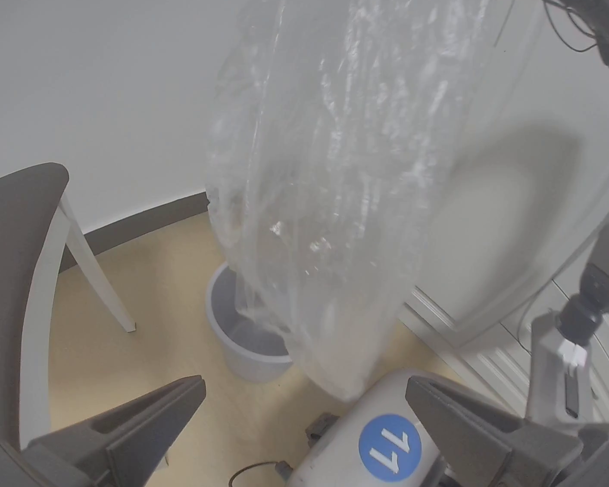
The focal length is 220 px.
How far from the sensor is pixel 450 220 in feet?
1.64

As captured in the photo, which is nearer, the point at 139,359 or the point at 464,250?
the point at 139,359

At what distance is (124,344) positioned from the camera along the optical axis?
1.403ft

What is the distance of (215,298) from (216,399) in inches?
10.02

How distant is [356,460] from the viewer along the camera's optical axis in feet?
0.67

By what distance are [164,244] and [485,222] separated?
0.94 m

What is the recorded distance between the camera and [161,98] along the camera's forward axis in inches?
19.56

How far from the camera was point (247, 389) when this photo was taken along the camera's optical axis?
447 mm

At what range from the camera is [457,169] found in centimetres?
45.1

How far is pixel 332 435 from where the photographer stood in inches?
9.51

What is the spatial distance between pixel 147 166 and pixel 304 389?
2.547ft

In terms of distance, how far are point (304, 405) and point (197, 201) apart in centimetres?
77.9

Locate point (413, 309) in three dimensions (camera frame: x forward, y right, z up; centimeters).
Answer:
(65.6, 35.3, -20.6)

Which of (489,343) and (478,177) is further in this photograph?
(489,343)

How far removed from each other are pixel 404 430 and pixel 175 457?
44.8 centimetres

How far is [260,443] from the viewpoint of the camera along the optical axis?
363mm

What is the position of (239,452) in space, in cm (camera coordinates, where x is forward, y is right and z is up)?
(33.7, -13.8, -43.3)

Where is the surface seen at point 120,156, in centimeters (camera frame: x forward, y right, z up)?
(50.4, -51.1, 25.9)

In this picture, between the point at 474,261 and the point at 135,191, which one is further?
the point at 135,191

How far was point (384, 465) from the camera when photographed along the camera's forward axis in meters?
0.20

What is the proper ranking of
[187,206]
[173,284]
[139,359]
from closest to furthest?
[139,359], [173,284], [187,206]

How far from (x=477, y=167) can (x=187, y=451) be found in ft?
2.88

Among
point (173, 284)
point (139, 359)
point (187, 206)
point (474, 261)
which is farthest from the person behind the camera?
point (187, 206)
